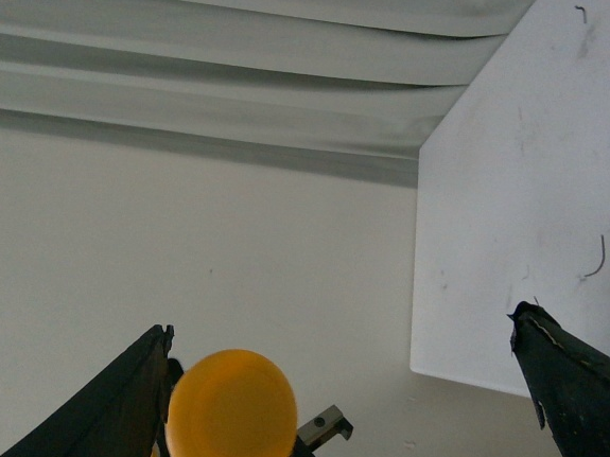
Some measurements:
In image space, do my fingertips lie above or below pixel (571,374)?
In the photo, the fingertips are above pixel (571,374).
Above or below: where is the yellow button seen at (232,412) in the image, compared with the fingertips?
The yellow button seen at (232,412) appears below the fingertips in the image.
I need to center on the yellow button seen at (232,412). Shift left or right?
The yellow button seen at (232,412)? left.
